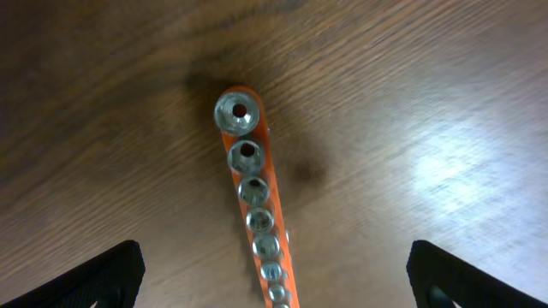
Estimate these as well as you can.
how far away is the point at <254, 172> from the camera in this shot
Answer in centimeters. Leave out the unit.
10.9
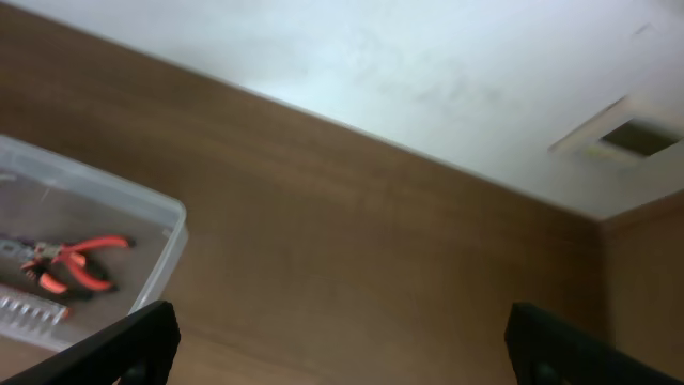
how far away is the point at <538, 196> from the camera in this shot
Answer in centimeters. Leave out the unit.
68.8
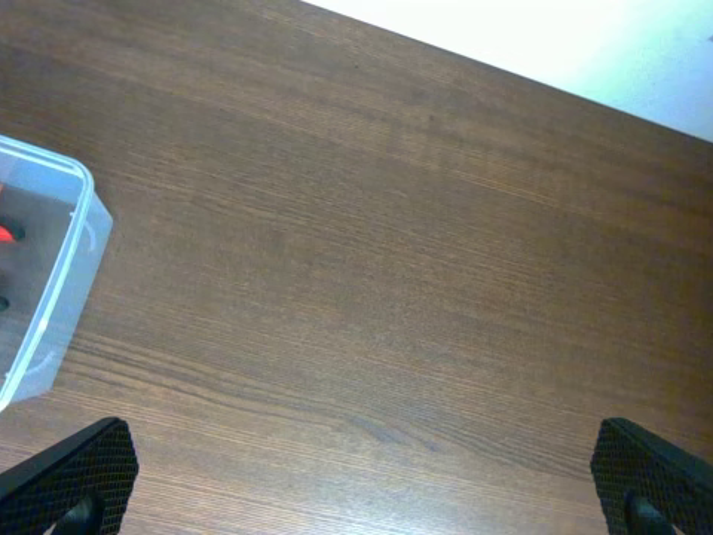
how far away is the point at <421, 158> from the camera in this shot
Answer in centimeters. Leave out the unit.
51.2
